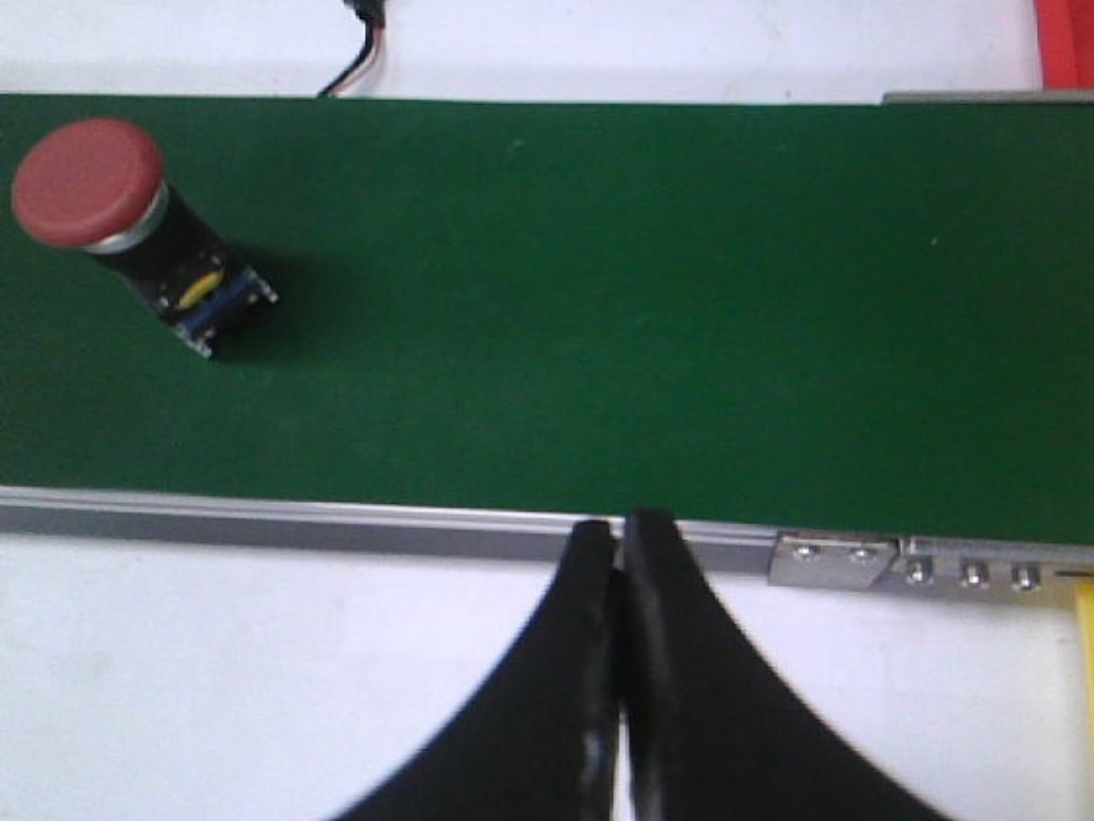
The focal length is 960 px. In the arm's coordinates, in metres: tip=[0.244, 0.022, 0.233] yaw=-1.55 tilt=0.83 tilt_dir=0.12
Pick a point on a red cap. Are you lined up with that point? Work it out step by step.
Red cap: pixel (88, 180)
Where the gripper would land if it went straight down: (705, 716)
Gap right in the picture ≈ -0.146 m
Gap up in the picture ≈ 0.123 m
Picture right, in the arm's axes = (cos(yaw), sin(yaw)) = (cos(-1.55), sin(-1.55)) = (0.021, -1.000)
Picture up, in the arm's axes = (-sin(yaw), cos(yaw)) = (1.000, 0.021)
Move = gap right · picture right + gap up · picture up = -0.146 · (0.021, -1.000) + 0.123 · (1.000, 0.021) = (0.120, 0.149) m
New position = tip + move = (0.244, 0.022) + (0.120, 0.149) = (0.364, 0.171) m
Length of the move = √(0.120² + 0.149²) = 0.191 m
Lined up (within 0.02 m)? 0.191 ≥ 0.02, so no
